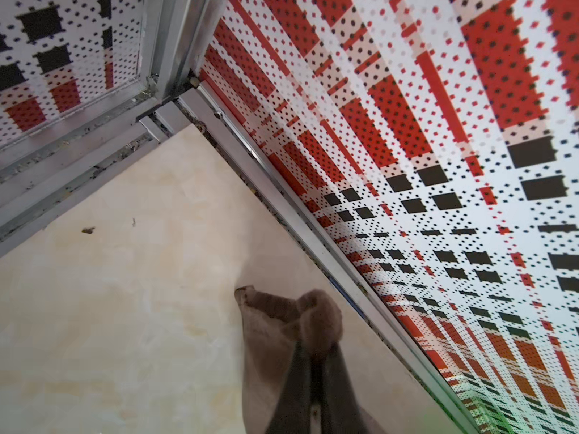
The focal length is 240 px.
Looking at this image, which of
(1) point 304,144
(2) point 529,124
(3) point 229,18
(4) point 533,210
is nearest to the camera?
(2) point 529,124

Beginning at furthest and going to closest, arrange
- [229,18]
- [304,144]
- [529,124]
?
1. [304,144]
2. [229,18]
3. [529,124]

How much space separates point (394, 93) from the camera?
175mm

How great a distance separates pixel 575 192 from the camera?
0.14 metres

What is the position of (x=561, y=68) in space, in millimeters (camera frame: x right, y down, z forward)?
(143, -73, 113)

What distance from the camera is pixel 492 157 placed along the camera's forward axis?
16.3 cm

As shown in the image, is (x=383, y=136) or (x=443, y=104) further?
(x=383, y=136)

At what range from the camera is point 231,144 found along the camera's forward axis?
30.2 centimetres

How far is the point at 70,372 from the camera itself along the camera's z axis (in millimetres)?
198

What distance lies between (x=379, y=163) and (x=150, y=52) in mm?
236

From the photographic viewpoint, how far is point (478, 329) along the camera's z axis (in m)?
0.33

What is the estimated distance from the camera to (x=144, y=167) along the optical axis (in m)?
0.24

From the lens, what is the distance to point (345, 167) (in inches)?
10.30

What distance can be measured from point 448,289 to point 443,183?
0.18 meters

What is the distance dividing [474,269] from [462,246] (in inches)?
1.50

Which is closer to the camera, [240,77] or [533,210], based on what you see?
[533,210]

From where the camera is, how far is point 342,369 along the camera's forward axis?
0.250 feet

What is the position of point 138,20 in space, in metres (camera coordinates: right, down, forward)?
(-0.121, -0.150, 0.210)

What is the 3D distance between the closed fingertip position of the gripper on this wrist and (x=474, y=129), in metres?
0.17

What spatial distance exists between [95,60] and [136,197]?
0.11m

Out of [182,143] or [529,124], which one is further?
[182,143]

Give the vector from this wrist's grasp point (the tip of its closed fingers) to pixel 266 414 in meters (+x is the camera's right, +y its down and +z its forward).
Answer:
(-0.029, 0.117, 0.128)

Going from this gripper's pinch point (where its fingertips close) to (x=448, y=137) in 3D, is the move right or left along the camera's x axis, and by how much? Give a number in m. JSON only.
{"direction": "right", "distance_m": 0.110}

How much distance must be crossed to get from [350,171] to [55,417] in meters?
0.30

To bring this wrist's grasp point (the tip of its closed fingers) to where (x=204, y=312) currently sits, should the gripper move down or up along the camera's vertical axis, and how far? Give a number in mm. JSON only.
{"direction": "down", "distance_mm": 38}

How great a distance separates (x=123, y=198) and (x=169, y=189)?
0.04m

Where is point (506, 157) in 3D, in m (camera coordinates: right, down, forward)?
(0.155, -0.039, 0.157)
